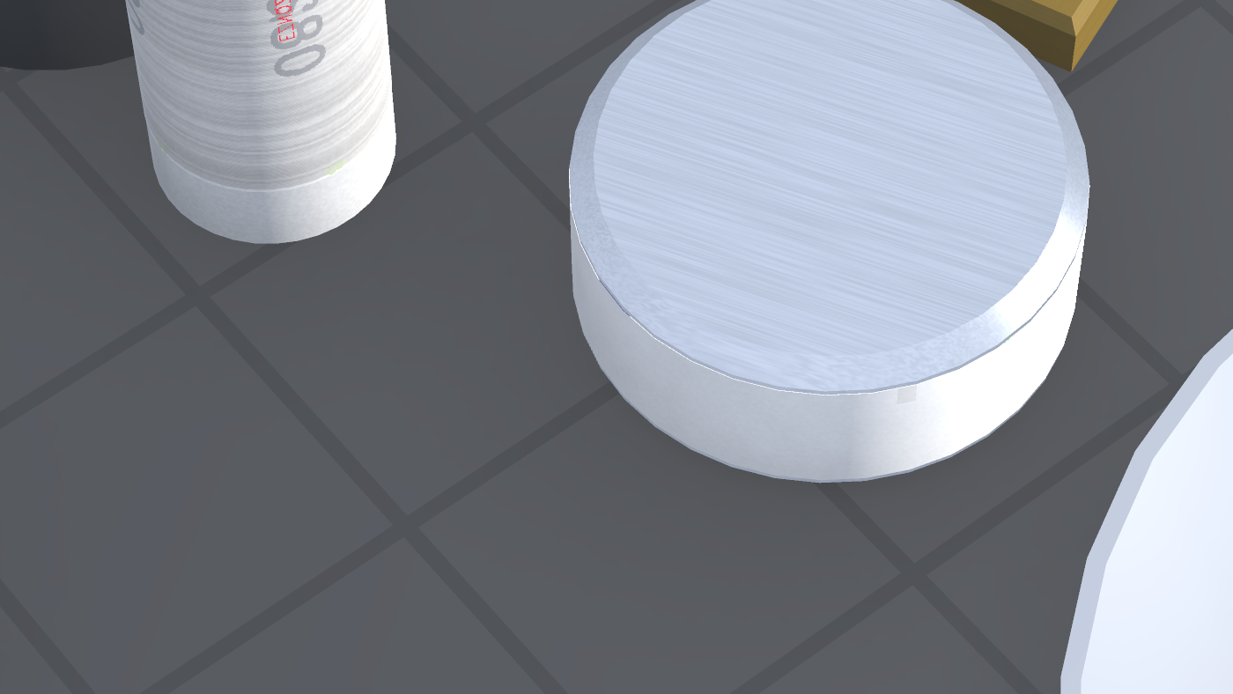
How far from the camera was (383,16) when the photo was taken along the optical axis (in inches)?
27.90

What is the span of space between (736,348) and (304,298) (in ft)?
0.284

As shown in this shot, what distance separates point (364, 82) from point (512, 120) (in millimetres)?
43

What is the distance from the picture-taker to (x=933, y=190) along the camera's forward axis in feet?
2.268

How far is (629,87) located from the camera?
70.4 centimetres

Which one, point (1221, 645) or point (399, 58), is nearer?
point (1221, 645)

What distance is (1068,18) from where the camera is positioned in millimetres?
738

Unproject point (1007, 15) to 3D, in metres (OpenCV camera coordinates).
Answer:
(0.068, -0.058, 0.744)

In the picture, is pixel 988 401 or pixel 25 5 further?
pixel 25 5

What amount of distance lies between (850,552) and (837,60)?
8.2 centimetres

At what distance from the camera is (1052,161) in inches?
27.34

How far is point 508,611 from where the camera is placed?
2.258 ft

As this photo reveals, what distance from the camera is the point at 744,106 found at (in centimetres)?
70.1

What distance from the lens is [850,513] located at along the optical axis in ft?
2.291

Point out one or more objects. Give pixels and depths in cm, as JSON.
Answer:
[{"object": "can", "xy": [827, 231], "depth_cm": 68.7}]

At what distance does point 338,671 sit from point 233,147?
0.297ft

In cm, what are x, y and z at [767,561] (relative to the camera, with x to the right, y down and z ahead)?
(2.5, 3.5, 69.3)
